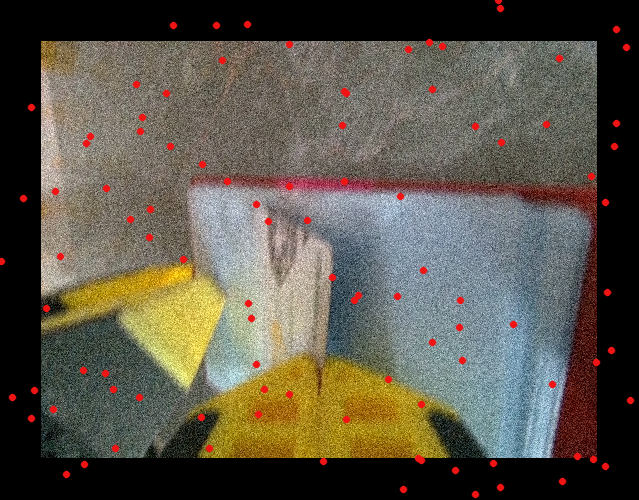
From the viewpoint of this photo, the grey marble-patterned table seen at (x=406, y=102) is 8.2 cm away.
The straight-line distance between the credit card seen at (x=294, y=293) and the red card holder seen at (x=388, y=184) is 3.9 cm.
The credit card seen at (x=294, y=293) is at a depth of 9.4 cm.
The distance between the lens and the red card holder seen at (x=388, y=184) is 8.9 cm.
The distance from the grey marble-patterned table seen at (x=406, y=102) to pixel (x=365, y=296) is 5.0 cm.
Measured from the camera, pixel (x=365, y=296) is 8.9 cm away.
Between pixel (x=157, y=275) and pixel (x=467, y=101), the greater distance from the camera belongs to pixel (x=157, y=275).
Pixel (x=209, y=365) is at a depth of 15.4 cm.
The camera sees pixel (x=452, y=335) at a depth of 7.2 cm.
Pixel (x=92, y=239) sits 36.0 cm from the camera.
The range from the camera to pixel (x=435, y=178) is 7.9 cm.
